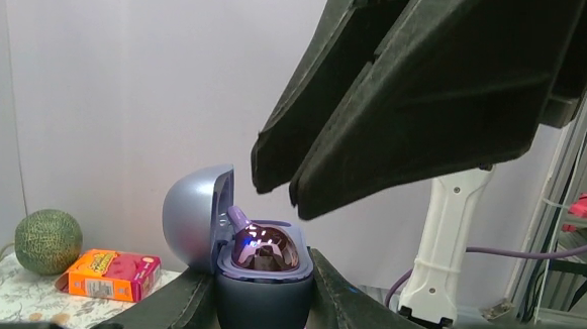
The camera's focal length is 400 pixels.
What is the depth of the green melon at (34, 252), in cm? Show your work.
True span ≈ 10.8 cm
Endpoints: (25, 217), (40, 274)
Span in the image = sqrt((40 - 25)^2 + (274 - 217)^2) = 59 px
Depth = focal length * true span / span in the image = 400 * 10.8 / 59 = 73.2 cm
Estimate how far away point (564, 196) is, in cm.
66.5
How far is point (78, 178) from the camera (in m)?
0.83
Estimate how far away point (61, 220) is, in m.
0.73
